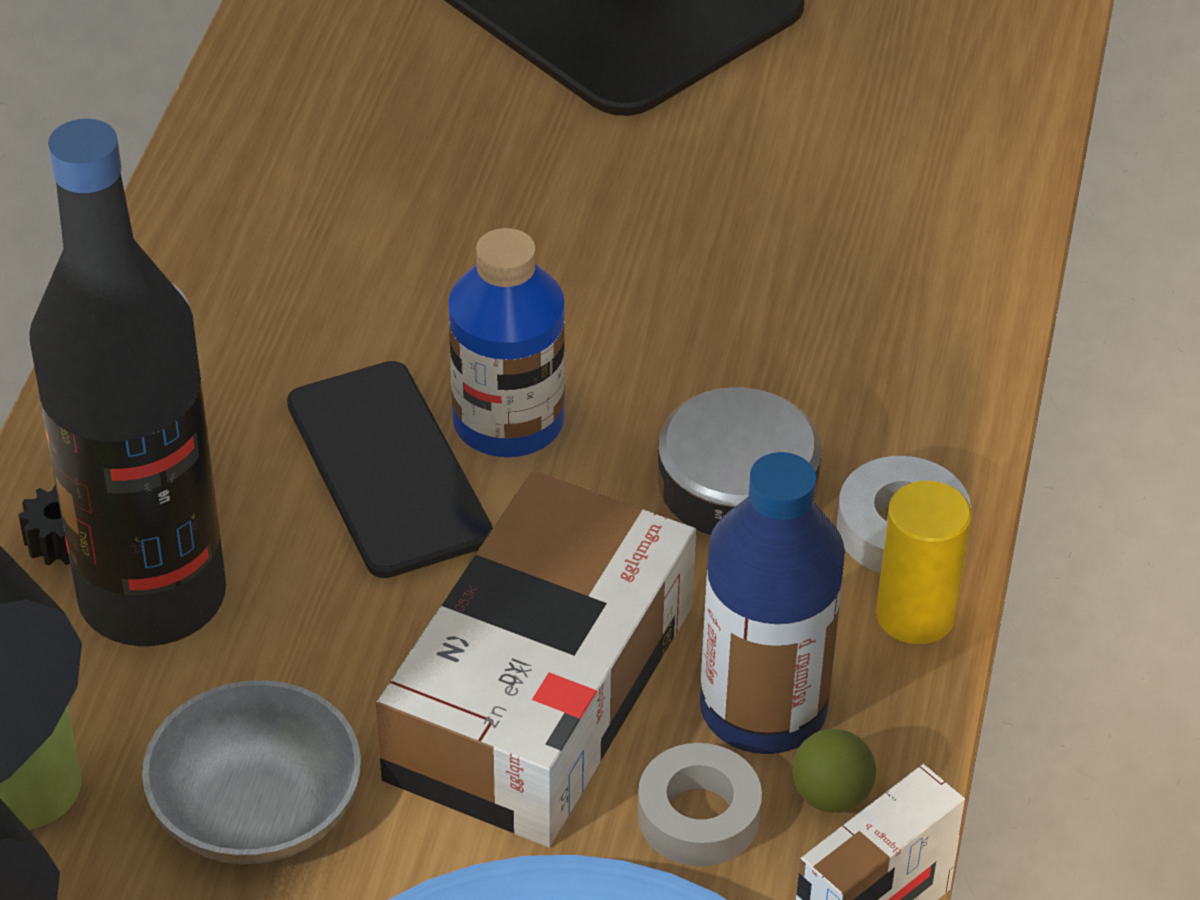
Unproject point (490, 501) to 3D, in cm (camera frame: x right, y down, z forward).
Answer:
(-5.8, 2.7, 154.9)

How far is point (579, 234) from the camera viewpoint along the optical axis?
169.1 cm

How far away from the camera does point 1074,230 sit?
9.979 feet

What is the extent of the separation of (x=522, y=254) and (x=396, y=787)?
279mm

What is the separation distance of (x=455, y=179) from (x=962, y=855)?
100.9 centimetres

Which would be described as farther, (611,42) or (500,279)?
(611,42)

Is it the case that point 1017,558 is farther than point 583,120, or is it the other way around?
point 1017,558

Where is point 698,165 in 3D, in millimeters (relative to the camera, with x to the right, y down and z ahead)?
(58, -167, 1733)

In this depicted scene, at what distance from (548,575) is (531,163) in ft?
1.24

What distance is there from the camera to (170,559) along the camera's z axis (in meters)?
1.44

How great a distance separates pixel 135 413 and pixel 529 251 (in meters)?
0.24

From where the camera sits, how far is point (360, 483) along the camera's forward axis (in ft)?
5.07

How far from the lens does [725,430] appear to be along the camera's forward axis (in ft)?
5.04

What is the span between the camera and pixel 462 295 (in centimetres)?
151.7

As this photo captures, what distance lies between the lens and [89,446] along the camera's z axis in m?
1.37

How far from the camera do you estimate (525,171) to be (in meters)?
1.73

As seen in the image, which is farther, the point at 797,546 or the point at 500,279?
the point at 500,279
